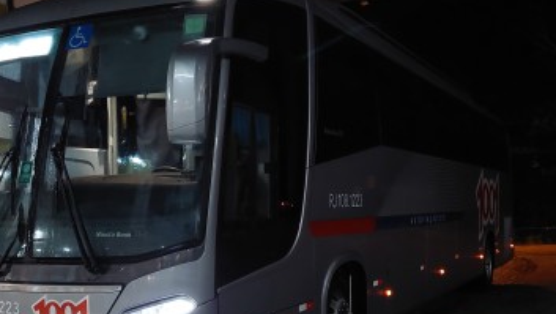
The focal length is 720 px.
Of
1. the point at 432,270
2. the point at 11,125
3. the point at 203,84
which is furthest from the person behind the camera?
the point at 432,270

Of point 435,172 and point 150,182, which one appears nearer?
point 150,182

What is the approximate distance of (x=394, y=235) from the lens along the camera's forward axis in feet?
27.9

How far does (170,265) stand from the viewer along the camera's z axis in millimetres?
4795

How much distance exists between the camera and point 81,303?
4826 millimetres

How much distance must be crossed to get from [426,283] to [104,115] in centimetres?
593

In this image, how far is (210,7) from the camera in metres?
5.32

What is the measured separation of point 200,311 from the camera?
15.9 feet

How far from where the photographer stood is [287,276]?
583cm

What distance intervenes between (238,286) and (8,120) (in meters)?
2.15

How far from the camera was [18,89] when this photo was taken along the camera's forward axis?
551 cm

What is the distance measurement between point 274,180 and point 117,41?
5.27ft

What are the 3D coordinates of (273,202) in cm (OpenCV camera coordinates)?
(-4, 36, 567)

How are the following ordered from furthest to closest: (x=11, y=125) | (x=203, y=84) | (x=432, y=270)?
(x=432, y=270) > (x=11, y=125) > (x=203, y=84)

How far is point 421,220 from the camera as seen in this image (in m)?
9.59

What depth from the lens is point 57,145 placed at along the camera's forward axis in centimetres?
515

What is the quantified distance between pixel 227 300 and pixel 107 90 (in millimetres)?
1778

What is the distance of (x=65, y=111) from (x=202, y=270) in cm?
158

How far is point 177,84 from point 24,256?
1702mm

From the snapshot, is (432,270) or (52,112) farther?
(432,270)

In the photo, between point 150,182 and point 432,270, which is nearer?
point 150,182

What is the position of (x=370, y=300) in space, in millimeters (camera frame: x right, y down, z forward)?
(992, 1535, 7717)

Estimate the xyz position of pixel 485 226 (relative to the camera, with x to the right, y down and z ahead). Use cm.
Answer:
(388, 130, 1370)
